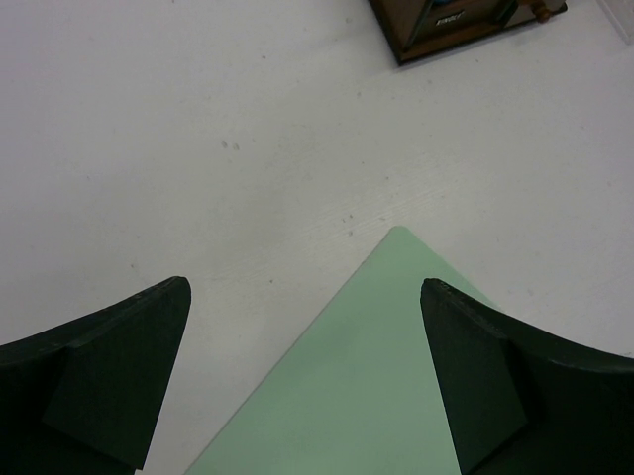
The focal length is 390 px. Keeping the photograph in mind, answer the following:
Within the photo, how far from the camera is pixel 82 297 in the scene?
1.095 feet

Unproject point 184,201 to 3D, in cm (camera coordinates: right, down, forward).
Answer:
(-12.3, -3.8, 35.3)

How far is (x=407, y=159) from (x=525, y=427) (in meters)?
0.326

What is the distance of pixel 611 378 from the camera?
53 mm

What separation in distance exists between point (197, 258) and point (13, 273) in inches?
6.22

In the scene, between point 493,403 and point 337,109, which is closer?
point 493,403

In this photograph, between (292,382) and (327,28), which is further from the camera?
(327,28)

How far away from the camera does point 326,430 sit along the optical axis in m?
0.332

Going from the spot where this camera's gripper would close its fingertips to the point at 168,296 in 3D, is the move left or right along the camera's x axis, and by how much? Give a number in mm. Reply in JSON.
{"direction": "left", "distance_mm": 45}

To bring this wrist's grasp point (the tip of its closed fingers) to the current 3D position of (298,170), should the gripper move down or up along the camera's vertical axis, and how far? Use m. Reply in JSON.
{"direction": "up", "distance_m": 0.084}

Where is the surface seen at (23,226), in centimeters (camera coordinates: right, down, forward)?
(-26.3, -1.5, 33.9)

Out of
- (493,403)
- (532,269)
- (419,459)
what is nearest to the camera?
(493,403)

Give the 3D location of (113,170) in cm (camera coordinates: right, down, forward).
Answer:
(-18.9, -6.6, 35.3)

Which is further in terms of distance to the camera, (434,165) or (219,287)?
(434,165)

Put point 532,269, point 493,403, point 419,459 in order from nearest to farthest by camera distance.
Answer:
point 493,403 < point 419,459 < point 532,269

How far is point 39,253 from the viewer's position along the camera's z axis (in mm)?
337

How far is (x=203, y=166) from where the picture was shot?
1.180 feet

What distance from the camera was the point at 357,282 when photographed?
1.161ft

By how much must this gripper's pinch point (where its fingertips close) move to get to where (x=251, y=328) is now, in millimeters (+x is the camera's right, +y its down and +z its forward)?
(-55, 59, 191)

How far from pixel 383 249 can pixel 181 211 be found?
189mm

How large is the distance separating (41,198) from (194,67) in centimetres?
18.6

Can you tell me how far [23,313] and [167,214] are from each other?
0.147 metres

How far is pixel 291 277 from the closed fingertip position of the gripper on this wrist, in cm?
20.2

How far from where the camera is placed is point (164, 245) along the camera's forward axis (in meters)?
0.346

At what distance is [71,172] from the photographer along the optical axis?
0.349m

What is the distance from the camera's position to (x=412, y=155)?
378mm

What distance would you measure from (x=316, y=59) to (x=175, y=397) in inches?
13.45
